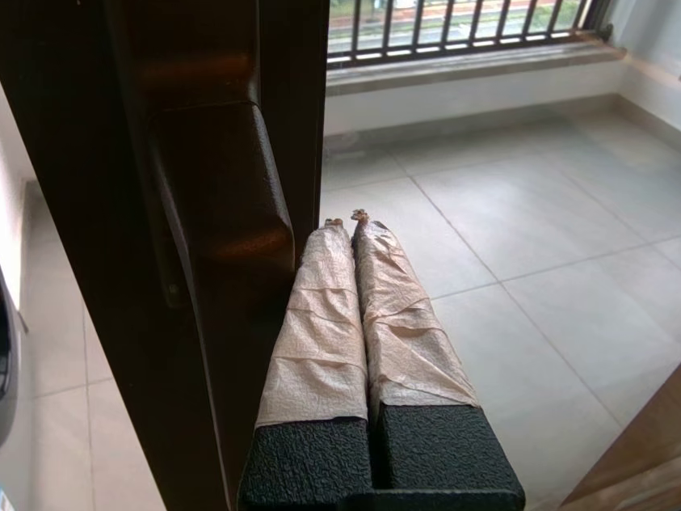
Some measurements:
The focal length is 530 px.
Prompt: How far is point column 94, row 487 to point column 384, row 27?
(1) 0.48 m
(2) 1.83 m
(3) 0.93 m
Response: 2

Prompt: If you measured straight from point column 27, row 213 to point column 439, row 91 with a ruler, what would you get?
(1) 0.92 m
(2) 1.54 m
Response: 2

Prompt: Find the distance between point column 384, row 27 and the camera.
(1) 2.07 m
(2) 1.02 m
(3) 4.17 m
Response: 1

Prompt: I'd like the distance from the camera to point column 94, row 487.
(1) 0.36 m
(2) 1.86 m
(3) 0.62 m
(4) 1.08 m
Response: 4

